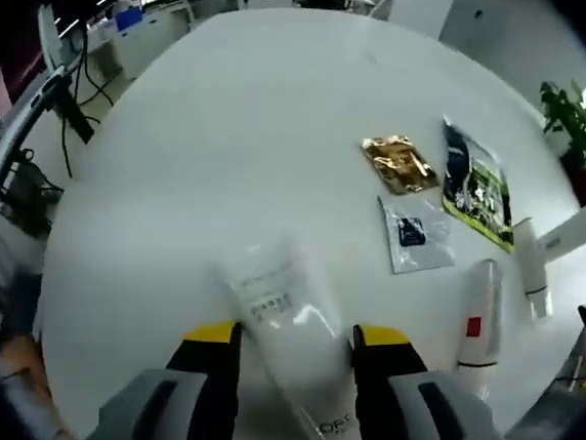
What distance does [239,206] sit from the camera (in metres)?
0.16

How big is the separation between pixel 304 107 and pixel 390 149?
10.0 centimetres

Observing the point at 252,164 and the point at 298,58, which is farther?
the point at 298,58

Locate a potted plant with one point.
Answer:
[570,119]

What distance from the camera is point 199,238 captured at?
0.15 meters

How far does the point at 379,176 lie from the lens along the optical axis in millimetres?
174

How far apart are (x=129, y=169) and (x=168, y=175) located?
0.06 metres

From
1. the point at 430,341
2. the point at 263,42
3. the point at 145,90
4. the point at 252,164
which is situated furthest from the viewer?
the point at 263,42

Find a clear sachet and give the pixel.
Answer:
[416, 235]

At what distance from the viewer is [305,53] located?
0.28 m

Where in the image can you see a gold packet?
[401,162]

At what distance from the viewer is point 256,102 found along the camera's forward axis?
21.6 centimetres

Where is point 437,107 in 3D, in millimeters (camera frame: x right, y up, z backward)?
(215, 172, -239)

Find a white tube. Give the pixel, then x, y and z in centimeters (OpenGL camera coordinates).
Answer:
(285, 325), at (-0.5, -6.5, -12.4)

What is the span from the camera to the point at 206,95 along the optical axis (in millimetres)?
225

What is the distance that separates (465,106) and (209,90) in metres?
0.42

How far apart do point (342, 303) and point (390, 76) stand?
338mm

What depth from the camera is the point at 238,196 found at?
0.534 ft

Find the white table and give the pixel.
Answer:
(220, 135)

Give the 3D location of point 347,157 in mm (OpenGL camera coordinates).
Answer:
(48, 55, -181)

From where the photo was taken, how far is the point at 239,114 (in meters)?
0.21
